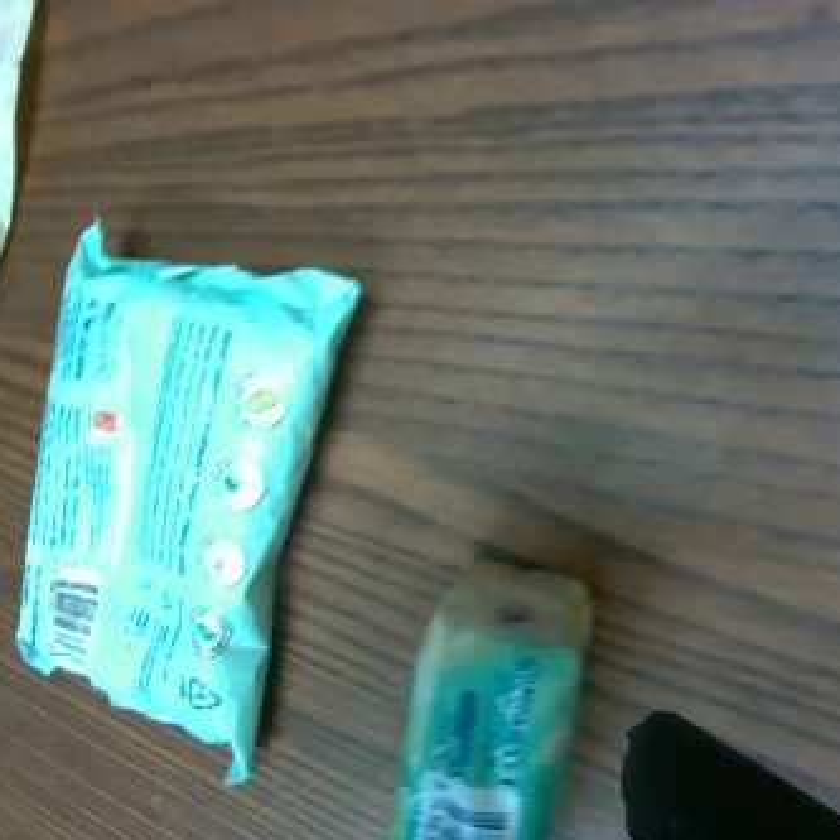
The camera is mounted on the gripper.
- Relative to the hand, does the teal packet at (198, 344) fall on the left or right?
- left
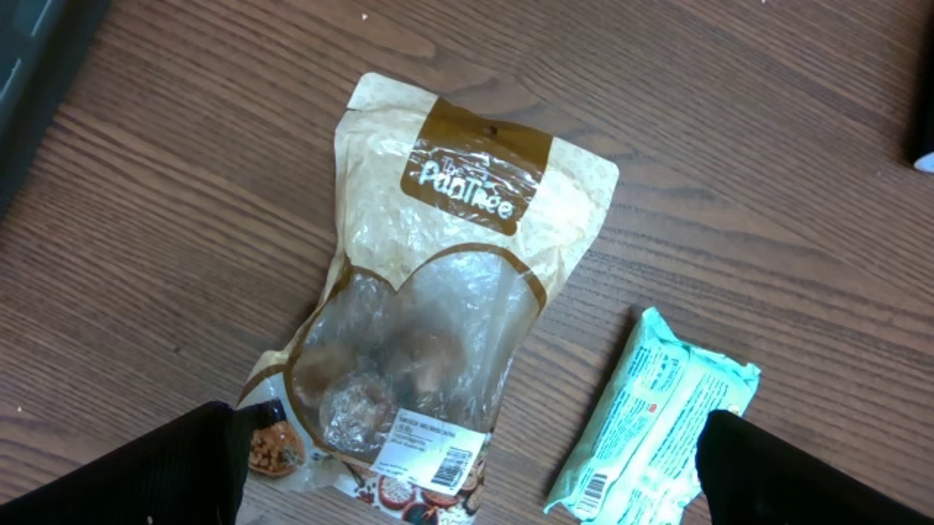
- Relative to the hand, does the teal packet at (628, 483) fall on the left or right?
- right
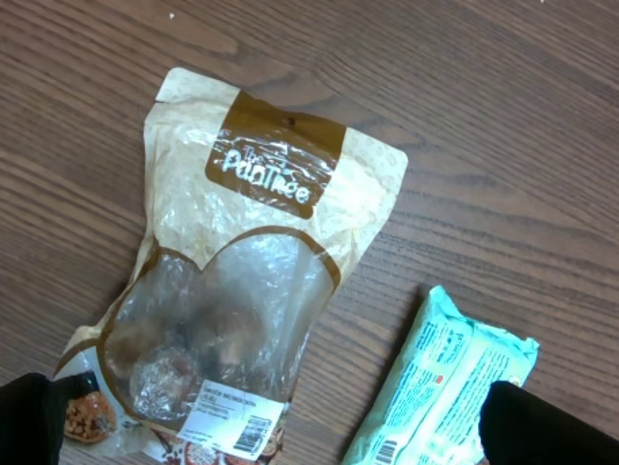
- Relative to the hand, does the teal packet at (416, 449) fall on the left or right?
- right
